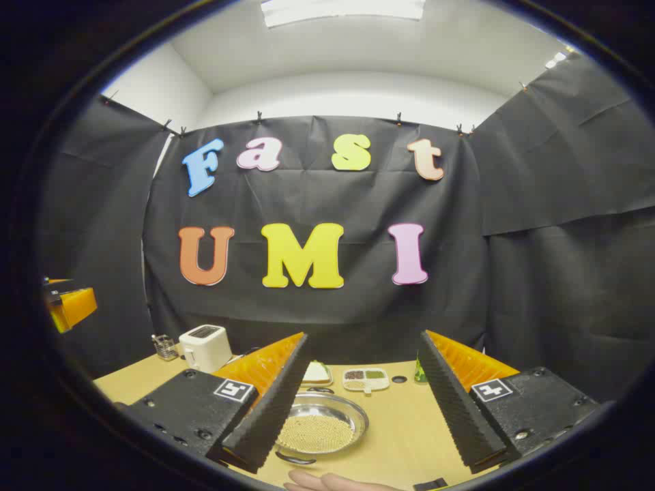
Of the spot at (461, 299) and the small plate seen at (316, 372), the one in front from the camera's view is the small plate seen at (316, 372).
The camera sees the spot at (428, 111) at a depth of 119.2 cm.
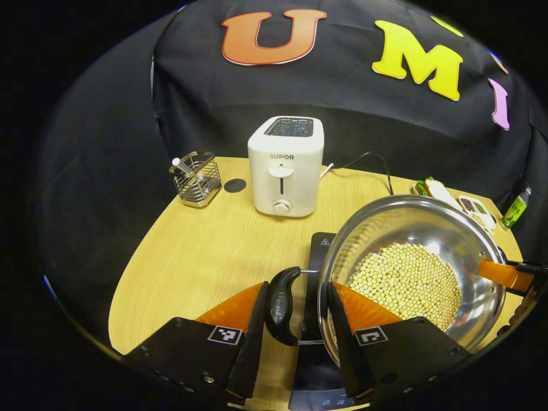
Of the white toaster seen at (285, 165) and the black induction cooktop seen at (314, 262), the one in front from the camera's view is the black induction cooktop.
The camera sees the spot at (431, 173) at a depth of 47.2 cm.
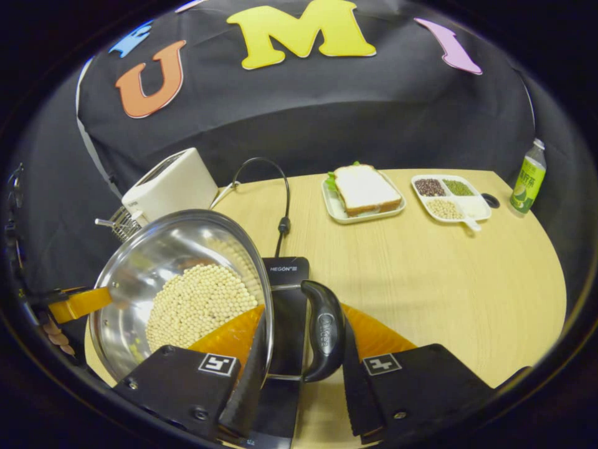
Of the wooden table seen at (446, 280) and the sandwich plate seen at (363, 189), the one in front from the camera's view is the wooden table.
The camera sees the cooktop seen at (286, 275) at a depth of 22.1 cm.
